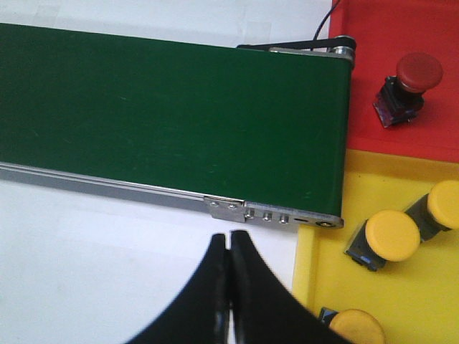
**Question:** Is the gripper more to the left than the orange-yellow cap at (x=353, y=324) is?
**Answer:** Yes

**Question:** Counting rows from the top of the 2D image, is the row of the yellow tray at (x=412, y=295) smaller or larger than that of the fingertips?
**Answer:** Larger

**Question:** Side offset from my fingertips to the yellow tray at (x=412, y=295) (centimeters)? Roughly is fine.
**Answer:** right: 16

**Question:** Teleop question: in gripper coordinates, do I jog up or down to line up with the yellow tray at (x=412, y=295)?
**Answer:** down

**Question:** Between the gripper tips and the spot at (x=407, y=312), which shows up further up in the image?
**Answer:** The gripper tips

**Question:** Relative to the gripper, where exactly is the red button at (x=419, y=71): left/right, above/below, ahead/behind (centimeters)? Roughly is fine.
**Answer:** right: 16; up: 4; forward: 22

